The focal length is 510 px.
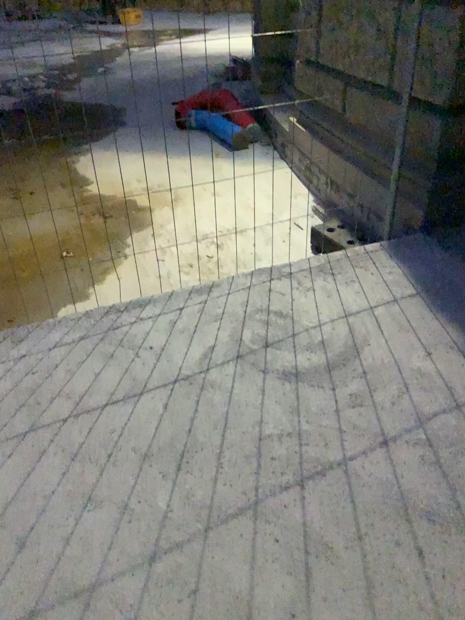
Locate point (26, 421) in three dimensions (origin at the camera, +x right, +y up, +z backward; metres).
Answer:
(-0.74, -0.43, -1.86)

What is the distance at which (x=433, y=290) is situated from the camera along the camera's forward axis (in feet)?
7.82

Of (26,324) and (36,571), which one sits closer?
(36,571)

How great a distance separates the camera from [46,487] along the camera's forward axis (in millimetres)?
1622

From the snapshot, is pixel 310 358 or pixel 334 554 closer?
pixel 334 554

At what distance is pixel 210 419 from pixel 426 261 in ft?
4.83

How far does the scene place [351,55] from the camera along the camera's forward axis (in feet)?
11.1

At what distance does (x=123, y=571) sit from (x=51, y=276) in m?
2.09

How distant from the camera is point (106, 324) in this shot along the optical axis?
234 centimetres

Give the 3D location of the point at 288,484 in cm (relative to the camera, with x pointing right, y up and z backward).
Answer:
(17, -55, -157)

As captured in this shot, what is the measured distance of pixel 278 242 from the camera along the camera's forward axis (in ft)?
11.6

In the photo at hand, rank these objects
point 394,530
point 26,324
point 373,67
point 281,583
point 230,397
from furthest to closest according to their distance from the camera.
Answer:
1. point 373,67
2. point 26,324
3. point 230,397
4. point 394,530
5. point 281,583

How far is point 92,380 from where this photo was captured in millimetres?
2016

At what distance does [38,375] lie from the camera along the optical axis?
6.77ft

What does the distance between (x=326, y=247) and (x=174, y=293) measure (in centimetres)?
125

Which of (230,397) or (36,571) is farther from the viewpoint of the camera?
(230,397)

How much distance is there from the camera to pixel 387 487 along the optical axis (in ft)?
5.07

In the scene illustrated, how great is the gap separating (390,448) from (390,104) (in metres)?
2.09

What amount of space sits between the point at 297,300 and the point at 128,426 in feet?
3.27

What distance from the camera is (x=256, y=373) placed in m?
2.00

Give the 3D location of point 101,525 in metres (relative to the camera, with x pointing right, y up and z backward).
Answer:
(-0.38, -0.65, -1.50)

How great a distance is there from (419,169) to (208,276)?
4.41ft

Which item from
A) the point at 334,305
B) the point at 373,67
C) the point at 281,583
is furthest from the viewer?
the point at 373,67
